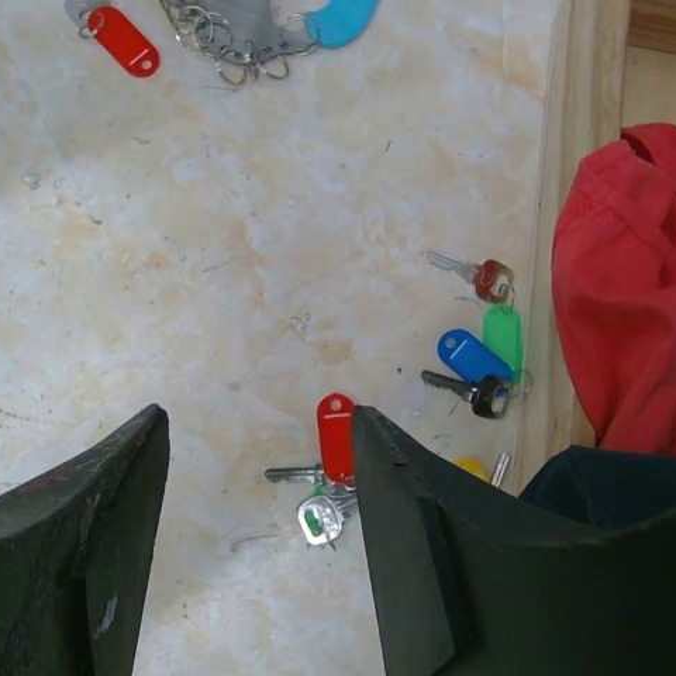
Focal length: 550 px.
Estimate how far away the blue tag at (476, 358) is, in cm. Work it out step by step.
Physical size ≈ 2.3 cm
Endpoints: (460, 378), (487, 346)
Size in the image = √((487 - 460)² + (378 - 346)²) = 42 px
Depth = focal length × physical size / size in the image = 550 × 2.3 / 42 = 30.1 cm
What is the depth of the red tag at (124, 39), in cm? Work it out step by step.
Physical size ≈ 2.1 cm
Endpoints: (111, 53), (136, 28)
Size in the image = √((136 - 111)² + (53 - 28)²) = 35 px
Depth = focal length × physical size / size in the image = 550 × 2.1 / 35 = 33.0 cm
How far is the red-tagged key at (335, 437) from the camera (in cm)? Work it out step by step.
Physical size ≈ 4.8 cm
Endpoints: (335, 393), (335, 482)
Size in the image = 482 - 393 = 89 px
Depth = focal length × physical size / size in the image = 550 × 4.8 / 89 = 29.7 cm
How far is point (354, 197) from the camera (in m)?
0.32
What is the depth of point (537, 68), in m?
0.34
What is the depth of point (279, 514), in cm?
30.1
